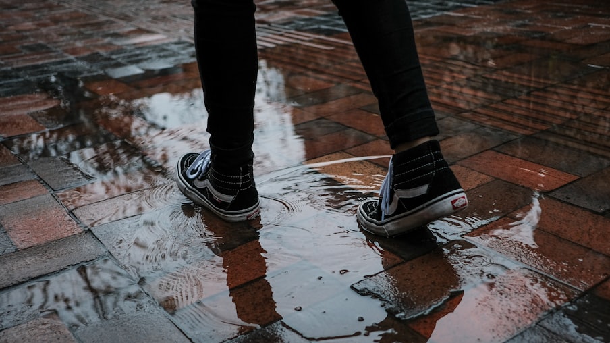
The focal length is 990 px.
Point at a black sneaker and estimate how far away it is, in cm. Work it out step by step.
Location: (413, 193)
Opposite edges: (364, 228), (448, 166)
Apparent size = sqrt((448 - 364)^2 + (228 - 166)^2) = 104 px
Real size ≈ 18.2 cm
Depth = focal length * real size / apparent size = 990 * 18.2 / 104 = 173.2 cm
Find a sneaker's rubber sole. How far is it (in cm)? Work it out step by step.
Location: (414, 215)
Opposite edges: (363, 227), (467, 201)
Apparent size = sqrt((467 - 363)^2 + (227 - 201)^2) = 107 px
Real size ≈ 18.8 cm
Depth = focal length * real size / apparent size = 990 * 18.8 / 107 = 173.9 cm
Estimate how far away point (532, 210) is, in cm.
185.4
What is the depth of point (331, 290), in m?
1.63
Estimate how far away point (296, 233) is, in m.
1.83
